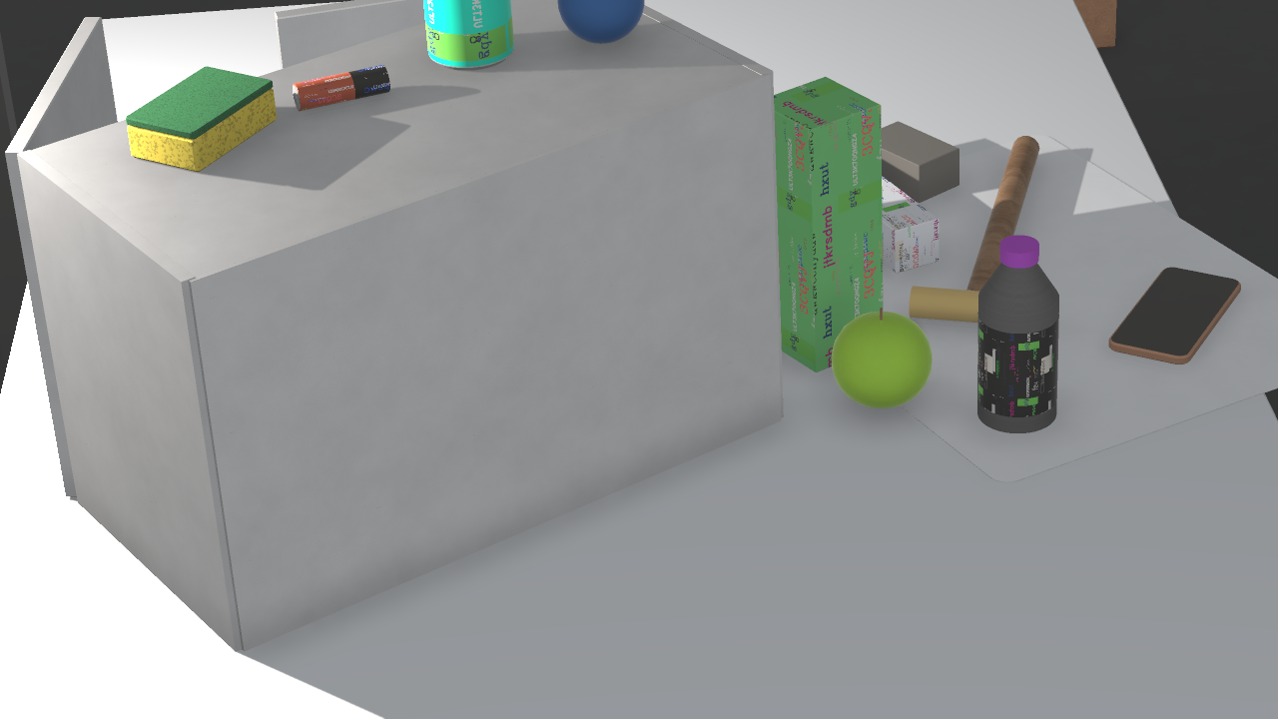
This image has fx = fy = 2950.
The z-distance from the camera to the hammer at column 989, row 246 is 2.53 m.
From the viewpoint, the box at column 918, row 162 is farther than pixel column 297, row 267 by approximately 0.64 m.
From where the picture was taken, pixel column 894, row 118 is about 2.82 m away.
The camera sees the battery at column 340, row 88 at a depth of 2.19 m.
